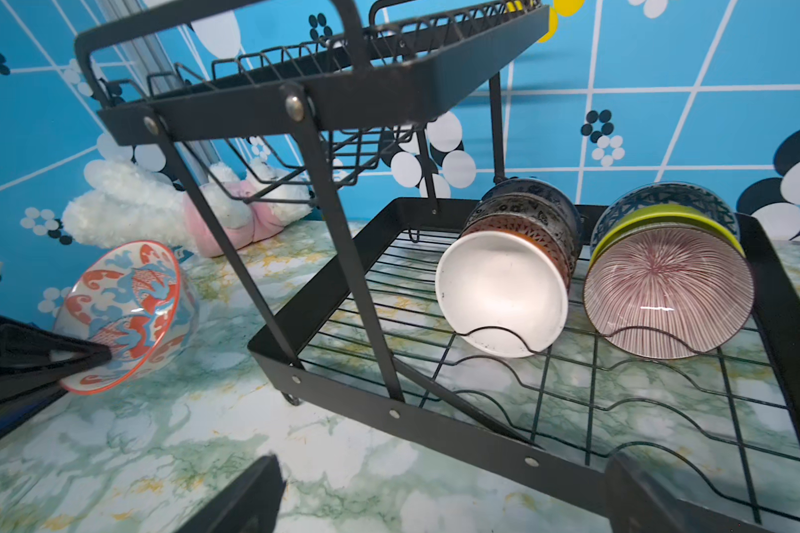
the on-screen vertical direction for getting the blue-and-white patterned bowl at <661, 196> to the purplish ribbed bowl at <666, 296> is down
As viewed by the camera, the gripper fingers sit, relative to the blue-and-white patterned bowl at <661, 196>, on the left.
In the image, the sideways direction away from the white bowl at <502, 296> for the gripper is left.
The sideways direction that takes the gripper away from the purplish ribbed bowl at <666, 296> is left.
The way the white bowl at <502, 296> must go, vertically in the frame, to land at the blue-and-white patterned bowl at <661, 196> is up.
